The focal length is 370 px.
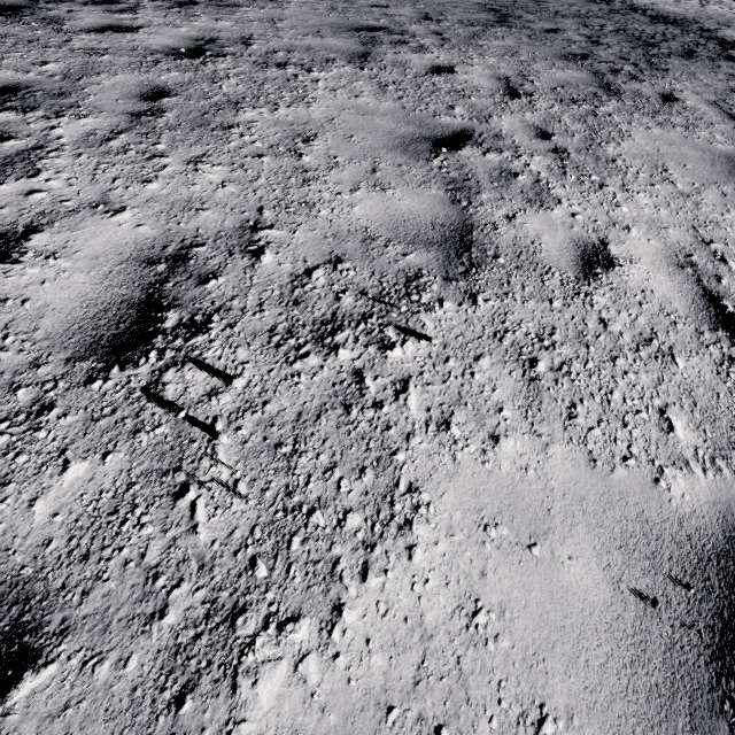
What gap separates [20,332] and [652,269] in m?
4.31

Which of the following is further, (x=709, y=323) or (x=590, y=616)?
(x=709, y=323)

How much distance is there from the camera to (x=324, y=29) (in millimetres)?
5652

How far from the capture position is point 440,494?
167 cm

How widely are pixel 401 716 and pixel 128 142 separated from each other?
12.5 ft

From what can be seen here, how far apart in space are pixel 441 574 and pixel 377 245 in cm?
206

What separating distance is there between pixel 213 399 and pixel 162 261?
1.02 metres

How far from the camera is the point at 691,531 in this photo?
181cm

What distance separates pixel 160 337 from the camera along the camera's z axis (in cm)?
189

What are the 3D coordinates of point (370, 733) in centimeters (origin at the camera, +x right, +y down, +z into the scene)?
(1, 119, 119)

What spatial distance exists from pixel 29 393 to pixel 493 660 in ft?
7.23

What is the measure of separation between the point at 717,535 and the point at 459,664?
59.2 inches

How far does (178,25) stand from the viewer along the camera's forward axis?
4711 millimetres

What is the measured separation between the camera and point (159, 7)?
5.11m

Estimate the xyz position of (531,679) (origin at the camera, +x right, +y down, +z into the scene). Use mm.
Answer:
(604, 1150, 1355)

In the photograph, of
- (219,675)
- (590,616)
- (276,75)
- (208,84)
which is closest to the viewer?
(219,675)

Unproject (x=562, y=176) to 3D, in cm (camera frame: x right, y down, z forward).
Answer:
(198, -194, 373)

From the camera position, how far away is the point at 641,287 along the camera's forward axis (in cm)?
289

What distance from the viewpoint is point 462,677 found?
1.32 metres

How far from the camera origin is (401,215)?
2871mm

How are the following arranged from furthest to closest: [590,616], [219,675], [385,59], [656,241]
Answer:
[385,59]
[656,241]
[590,616]
[219,675]

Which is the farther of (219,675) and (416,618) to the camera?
(416,618)

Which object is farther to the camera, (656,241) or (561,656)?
(656,241)
